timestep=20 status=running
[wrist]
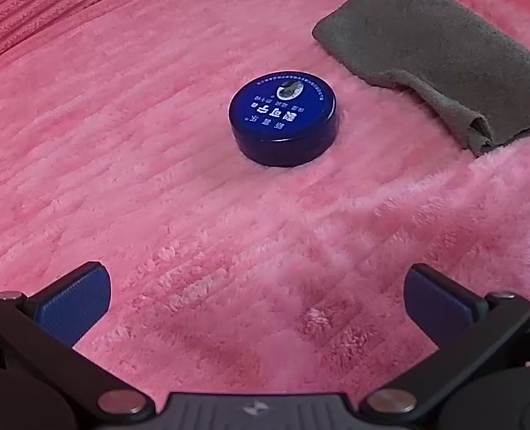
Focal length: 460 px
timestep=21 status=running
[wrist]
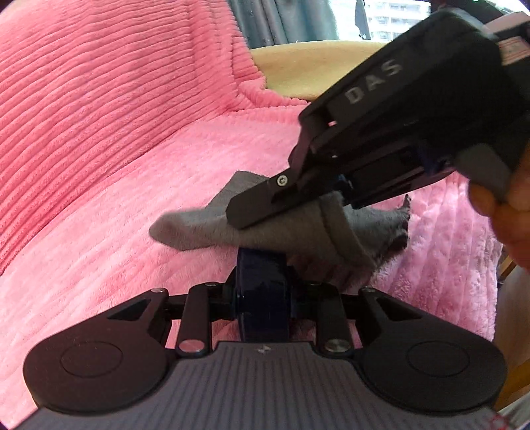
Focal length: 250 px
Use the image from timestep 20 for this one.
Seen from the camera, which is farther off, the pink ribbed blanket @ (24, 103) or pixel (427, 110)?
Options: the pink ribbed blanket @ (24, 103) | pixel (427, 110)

the pink ribbed blanket @ (24, 103)

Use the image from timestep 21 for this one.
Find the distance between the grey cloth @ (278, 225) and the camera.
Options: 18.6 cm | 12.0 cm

12.0 cm

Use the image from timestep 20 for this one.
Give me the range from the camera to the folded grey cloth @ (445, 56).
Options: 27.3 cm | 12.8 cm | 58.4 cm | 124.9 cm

27.3 cm

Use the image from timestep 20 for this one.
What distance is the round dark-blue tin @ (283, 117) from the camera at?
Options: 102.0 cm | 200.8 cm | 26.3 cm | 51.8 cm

26.3 cm

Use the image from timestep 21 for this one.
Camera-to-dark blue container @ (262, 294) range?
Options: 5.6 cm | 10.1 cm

10.1 cm

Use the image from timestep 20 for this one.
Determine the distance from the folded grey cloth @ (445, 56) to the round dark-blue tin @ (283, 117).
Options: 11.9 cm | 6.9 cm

11.9 cm

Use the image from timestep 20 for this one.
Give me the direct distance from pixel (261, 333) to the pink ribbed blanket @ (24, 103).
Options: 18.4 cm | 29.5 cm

29.5 cm

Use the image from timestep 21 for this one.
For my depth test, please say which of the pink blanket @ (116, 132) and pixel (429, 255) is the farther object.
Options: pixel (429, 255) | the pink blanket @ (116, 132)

the pink blanket @ (116, 132)

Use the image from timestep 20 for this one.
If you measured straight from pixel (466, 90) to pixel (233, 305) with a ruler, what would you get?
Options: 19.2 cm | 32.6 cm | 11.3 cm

19.2 cm

